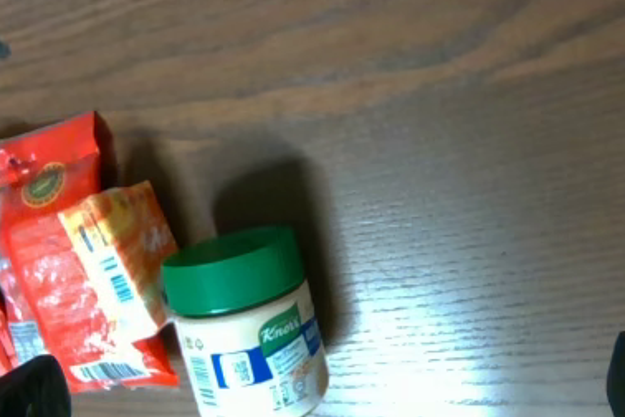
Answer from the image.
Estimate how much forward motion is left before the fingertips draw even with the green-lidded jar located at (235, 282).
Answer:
4.9 inches
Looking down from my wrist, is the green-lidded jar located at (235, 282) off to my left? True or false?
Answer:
true
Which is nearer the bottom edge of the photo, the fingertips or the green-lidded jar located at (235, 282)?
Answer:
the fingertips
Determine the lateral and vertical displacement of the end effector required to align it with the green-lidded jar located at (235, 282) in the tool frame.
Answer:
left by 1.5 inches, then down by 2.3 inches
